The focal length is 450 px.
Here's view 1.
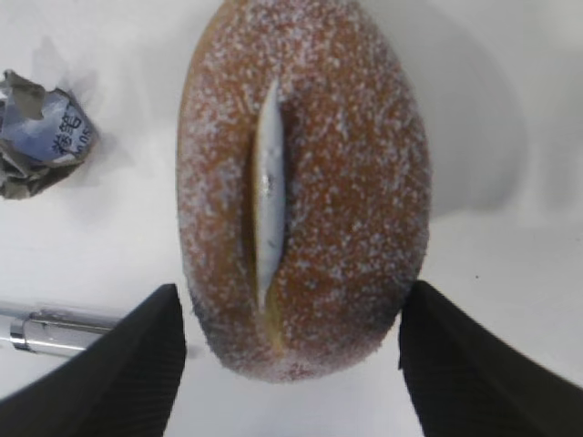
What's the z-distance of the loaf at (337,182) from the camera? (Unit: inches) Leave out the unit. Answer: 3.5
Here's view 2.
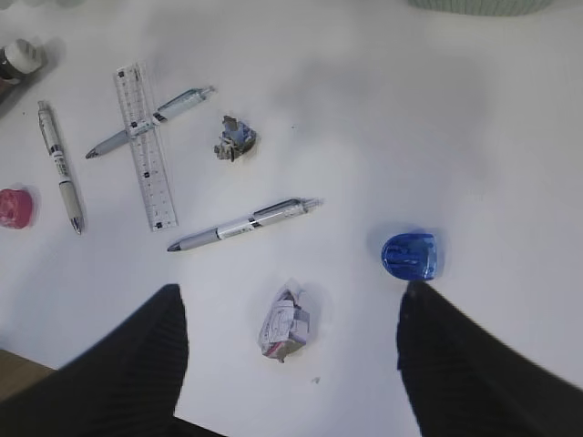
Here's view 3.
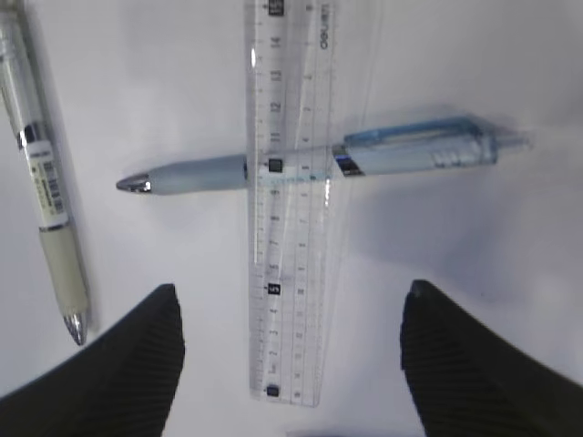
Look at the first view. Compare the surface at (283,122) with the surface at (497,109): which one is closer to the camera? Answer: surface at (283,122)
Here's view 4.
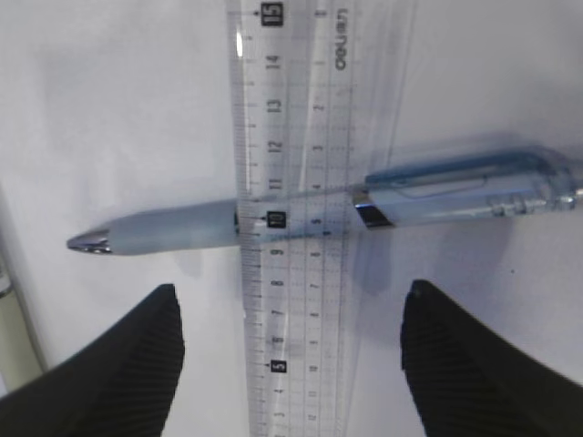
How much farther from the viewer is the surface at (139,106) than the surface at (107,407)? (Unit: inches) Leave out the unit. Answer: 2.0
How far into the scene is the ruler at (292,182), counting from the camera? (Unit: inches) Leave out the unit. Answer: 4.7
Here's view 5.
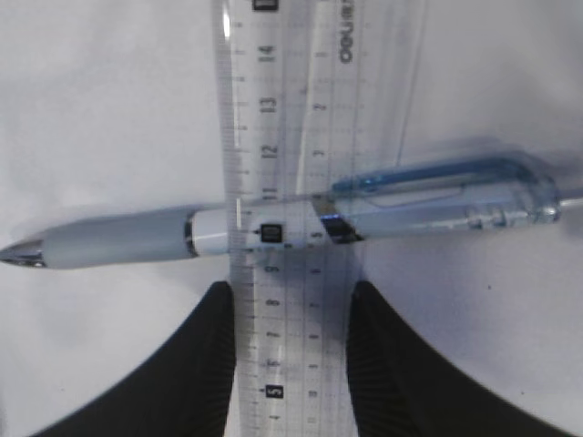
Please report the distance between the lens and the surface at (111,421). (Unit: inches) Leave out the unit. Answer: 2.5
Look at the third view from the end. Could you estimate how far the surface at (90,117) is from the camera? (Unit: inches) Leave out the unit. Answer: 7.0
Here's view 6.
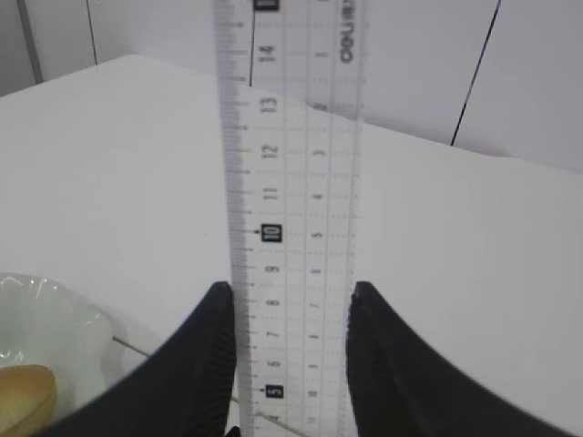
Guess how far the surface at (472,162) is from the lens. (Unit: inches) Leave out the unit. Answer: 28.6
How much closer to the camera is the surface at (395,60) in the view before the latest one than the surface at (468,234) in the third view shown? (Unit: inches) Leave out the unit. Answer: 2.5
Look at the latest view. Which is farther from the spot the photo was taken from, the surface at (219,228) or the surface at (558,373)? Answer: surface at (219,228)
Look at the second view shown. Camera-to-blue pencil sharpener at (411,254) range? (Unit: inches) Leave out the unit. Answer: 13.4
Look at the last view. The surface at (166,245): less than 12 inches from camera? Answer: no
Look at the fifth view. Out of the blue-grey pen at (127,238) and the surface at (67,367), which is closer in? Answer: blue-grey pen at (127,238)
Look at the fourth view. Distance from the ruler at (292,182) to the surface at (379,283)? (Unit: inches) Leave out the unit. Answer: 1.6
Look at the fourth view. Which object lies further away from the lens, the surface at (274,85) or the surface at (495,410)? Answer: surface at (274,85)
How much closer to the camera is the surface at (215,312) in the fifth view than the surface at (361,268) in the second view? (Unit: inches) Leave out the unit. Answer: 10.6
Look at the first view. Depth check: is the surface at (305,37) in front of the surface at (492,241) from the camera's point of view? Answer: yes
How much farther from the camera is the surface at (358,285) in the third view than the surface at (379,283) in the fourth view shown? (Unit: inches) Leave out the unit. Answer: 1.8
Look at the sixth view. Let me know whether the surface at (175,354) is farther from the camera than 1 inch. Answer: yes
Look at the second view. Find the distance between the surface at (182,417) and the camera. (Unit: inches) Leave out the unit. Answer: 16.1
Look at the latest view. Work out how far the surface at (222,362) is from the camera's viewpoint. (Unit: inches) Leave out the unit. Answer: 3.8
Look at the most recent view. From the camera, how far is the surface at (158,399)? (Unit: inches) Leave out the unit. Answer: 2.7
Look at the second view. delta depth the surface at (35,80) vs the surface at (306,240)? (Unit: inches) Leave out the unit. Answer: 4.1
